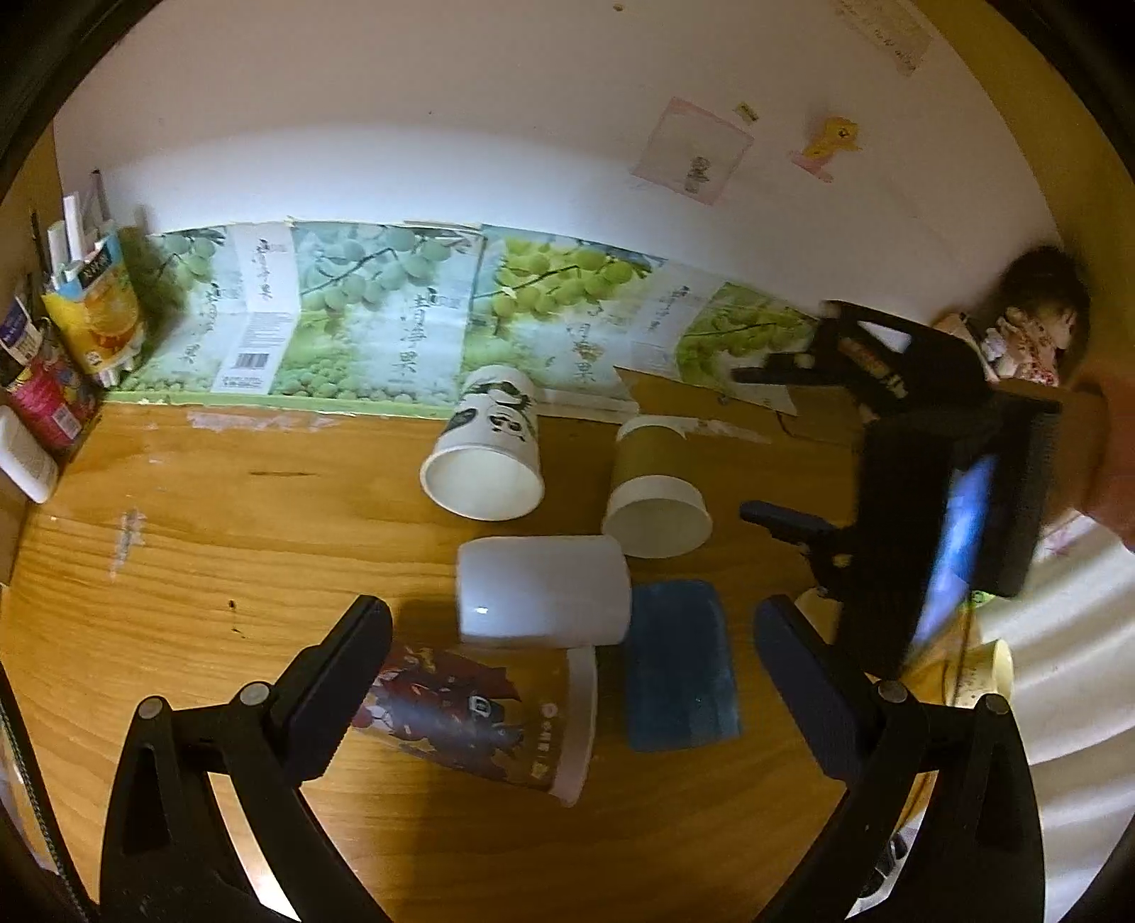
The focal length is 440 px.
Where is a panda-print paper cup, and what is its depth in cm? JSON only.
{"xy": [490, 444], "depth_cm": 23.6}
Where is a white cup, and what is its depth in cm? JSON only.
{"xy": [543, 601], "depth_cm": 21.8}
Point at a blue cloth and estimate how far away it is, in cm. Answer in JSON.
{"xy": [682, 664], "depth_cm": 22.1}
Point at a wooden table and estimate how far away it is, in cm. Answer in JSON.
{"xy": [213, 540], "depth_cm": 21.5}
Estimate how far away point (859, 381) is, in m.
0.159
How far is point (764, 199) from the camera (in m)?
0.274
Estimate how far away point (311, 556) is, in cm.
23.6
